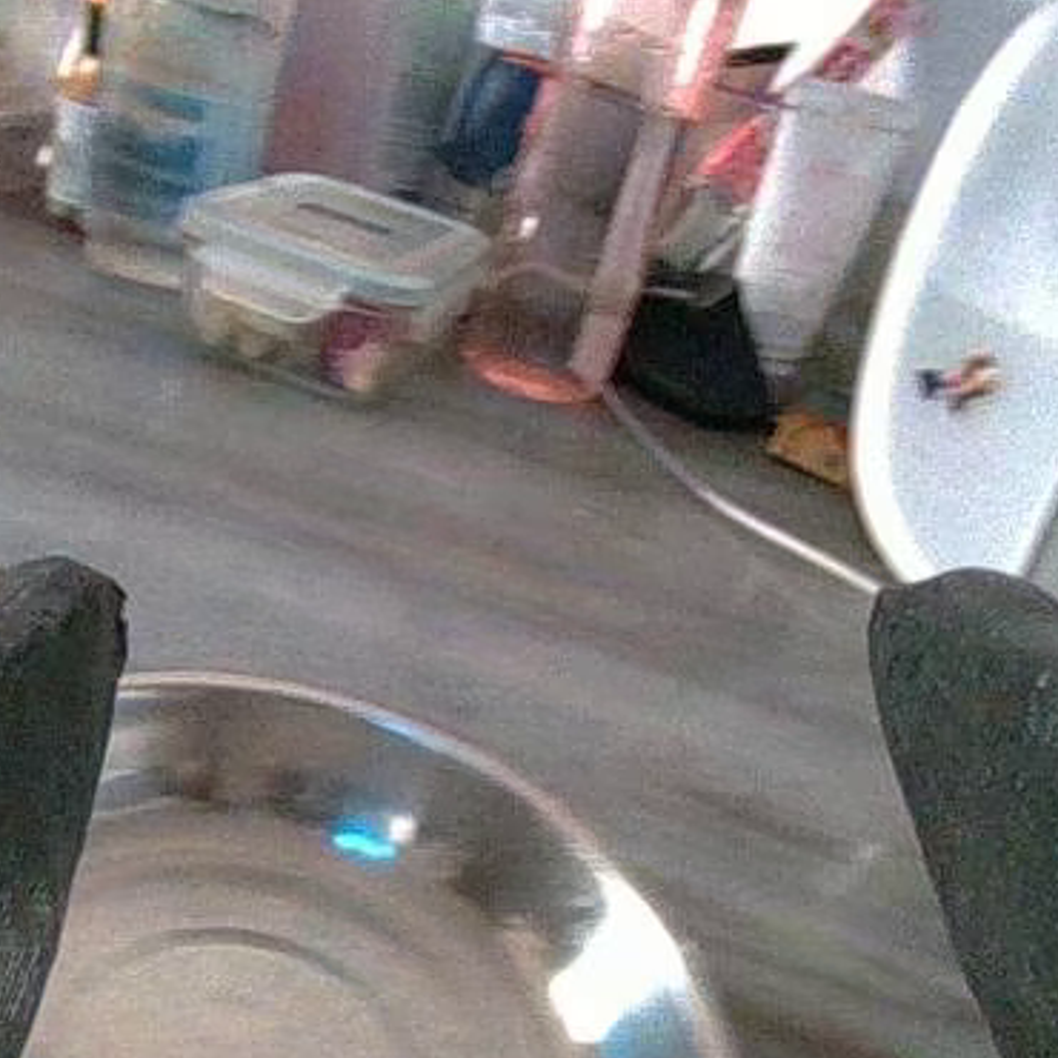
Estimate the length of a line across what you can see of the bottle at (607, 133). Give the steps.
Real size ≈ 6.4 cm
Endpoints: (538, 109), (673, 156)
Apparent size = sqrt((673 - 538)^2 + (156 - 109)^2) = 143 px
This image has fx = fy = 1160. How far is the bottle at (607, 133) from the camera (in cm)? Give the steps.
Distance from the camera = focal length * real size / apparent size = 1160 * 6.4 / 143 = 51.9 cm
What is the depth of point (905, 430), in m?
0.419
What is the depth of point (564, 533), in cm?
41.2
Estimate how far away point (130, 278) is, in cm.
52.6
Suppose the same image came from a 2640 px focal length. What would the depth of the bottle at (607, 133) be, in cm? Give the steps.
Distance from the camera = focal length * real size / apparent size = 2640 * 6.4 / 143 = 118.2 cm
